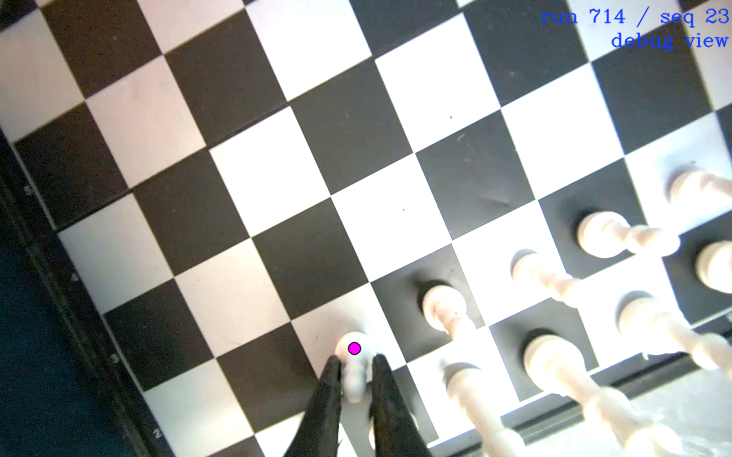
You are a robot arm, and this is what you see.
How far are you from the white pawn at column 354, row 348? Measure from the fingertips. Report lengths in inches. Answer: 0.3in
